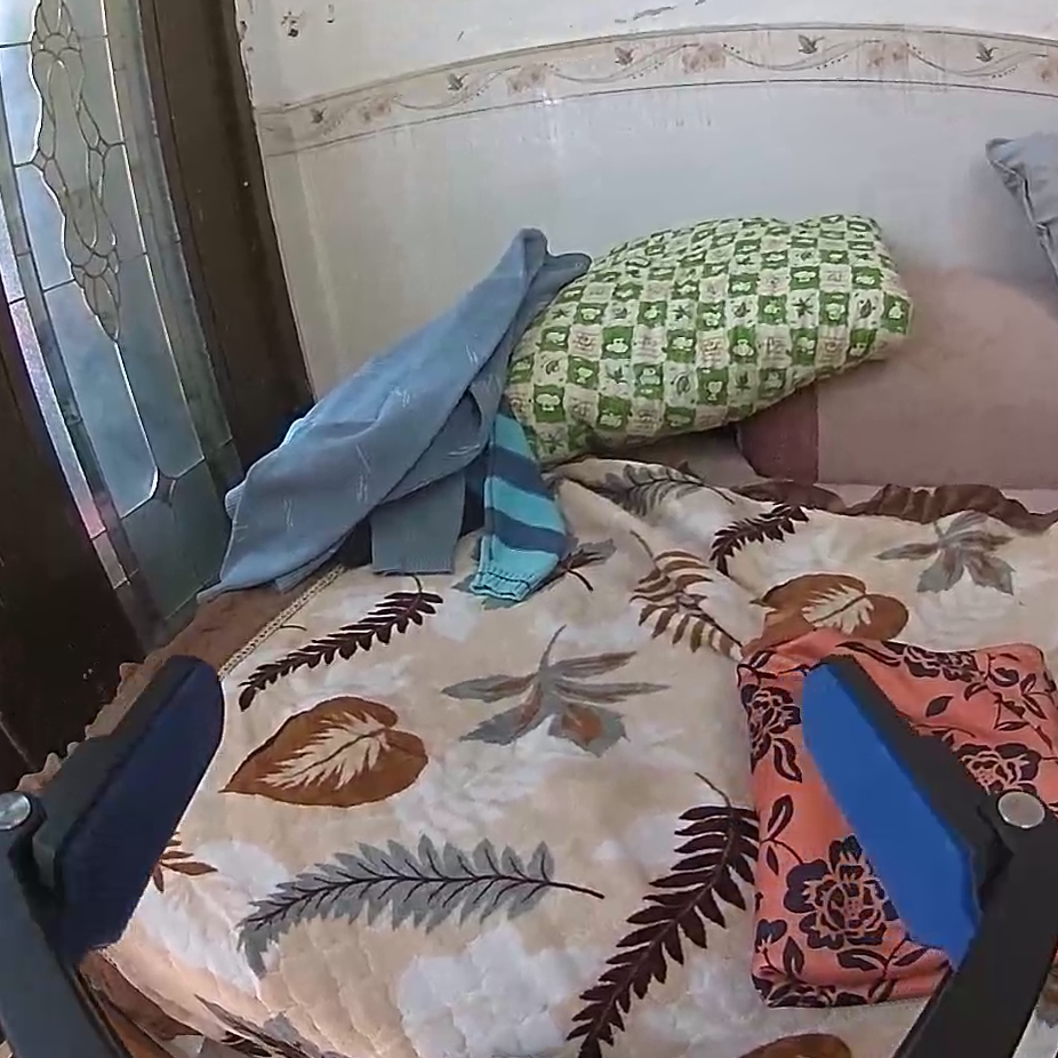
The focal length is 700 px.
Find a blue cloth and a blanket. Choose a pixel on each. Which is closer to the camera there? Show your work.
Blue cloth: pixel (525, 529), depth ≈ 75.6 cm
Blanket: pixel (462, 833), depth ≈ 43.0 cm
Compare the depths: 43.0 < 75.6
Answer: blanket
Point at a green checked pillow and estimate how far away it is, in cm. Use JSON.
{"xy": [690, 328], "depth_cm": 80.5}
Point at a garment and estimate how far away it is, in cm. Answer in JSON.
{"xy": [836, 942], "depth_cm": 27.4}
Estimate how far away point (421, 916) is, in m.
0.37
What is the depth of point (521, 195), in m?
1.18
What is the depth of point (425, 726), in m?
0.53
